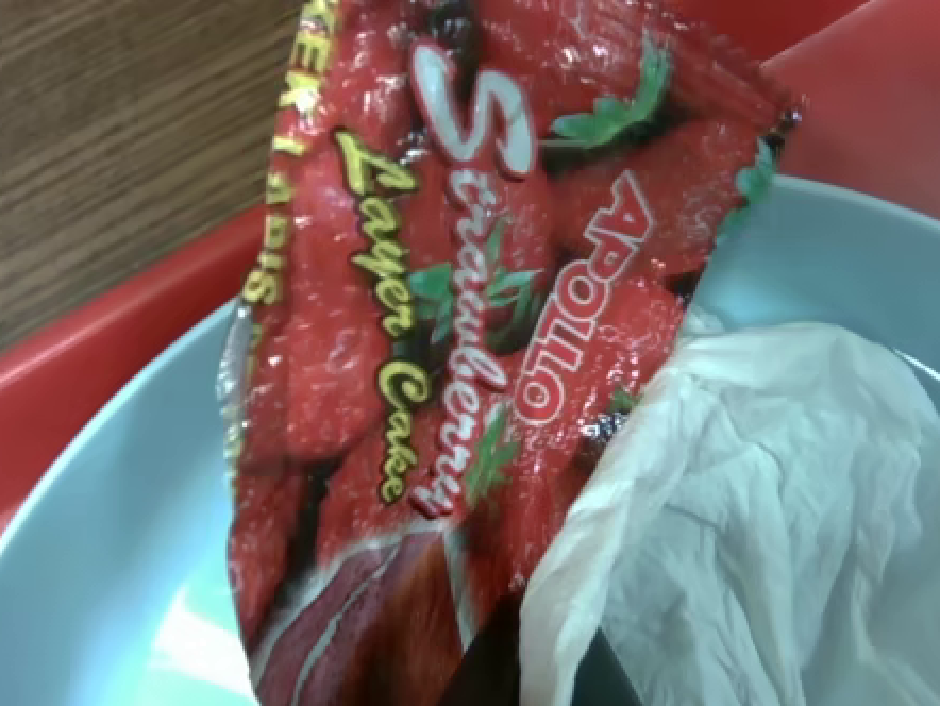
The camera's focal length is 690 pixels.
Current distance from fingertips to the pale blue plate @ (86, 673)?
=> 0.060 m.
